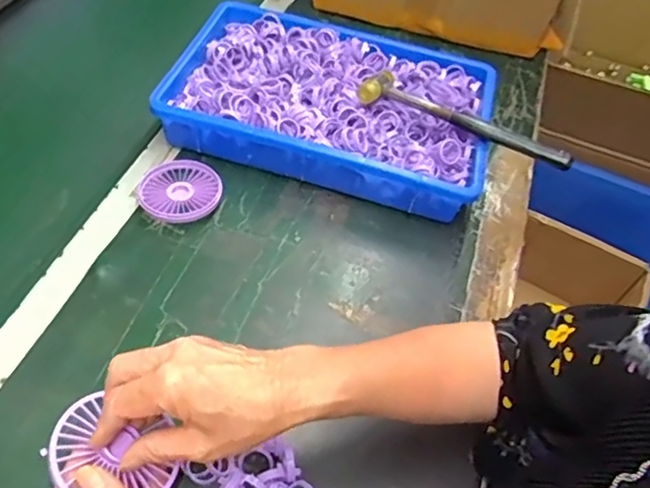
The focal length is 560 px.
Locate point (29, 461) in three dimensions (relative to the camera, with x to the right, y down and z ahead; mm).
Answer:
(-226, 166, 408)

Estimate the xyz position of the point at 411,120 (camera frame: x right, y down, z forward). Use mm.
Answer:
(100, -144, 671)

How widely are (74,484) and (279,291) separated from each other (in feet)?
0.838

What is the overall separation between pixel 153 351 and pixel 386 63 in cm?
50.2

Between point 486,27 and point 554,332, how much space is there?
617mm

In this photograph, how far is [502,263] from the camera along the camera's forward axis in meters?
0.615

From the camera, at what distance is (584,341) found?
1.205ft

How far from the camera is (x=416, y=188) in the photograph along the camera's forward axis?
1.941 ft

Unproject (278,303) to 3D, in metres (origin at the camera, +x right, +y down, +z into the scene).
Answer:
(-0.045, 0.058, 0.537)

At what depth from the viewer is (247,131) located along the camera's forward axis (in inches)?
23.23

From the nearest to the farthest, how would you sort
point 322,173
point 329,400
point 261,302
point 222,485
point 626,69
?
point 329,400 → point 222,485 → point 261,302 → point 322,173 → point 626,69

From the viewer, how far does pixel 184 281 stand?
0.533m

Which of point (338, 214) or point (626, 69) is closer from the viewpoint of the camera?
point (338, 214)

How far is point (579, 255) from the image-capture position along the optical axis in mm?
1150

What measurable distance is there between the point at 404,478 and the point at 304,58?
47.9 centimetres

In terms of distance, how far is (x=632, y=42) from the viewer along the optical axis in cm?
109.3

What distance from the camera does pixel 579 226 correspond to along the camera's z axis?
102.3 cm

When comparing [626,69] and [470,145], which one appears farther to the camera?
[626,69]

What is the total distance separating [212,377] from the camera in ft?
1.103

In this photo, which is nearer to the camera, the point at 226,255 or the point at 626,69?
the point at 226,255

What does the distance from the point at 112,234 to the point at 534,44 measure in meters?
0.693

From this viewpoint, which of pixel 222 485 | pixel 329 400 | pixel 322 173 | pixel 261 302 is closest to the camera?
pixel 329 400

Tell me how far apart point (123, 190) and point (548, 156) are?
45.4 centimetres
